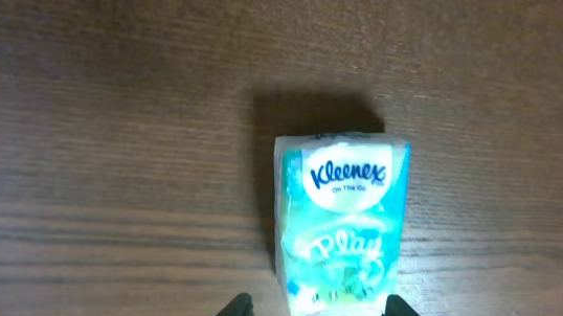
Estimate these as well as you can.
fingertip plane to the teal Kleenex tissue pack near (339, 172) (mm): 46
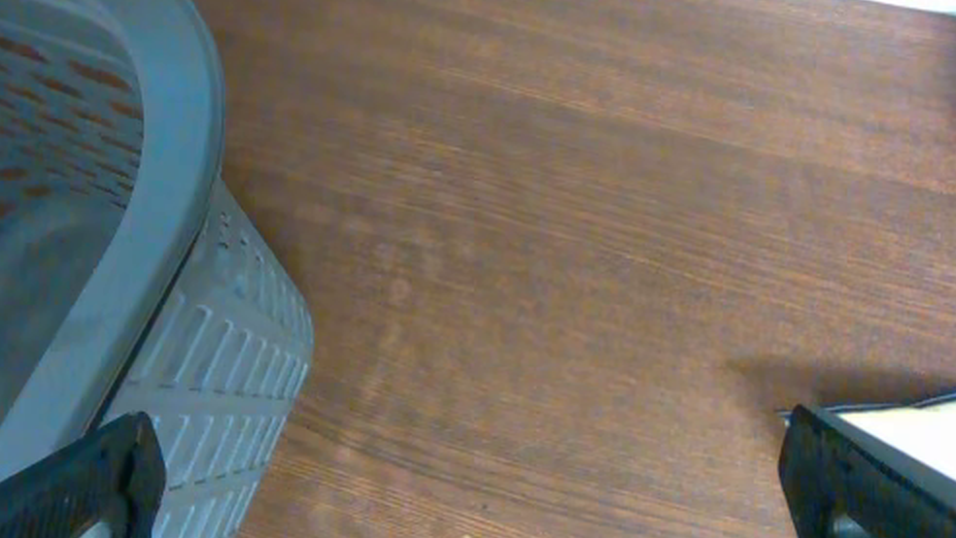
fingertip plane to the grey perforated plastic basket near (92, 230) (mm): 301
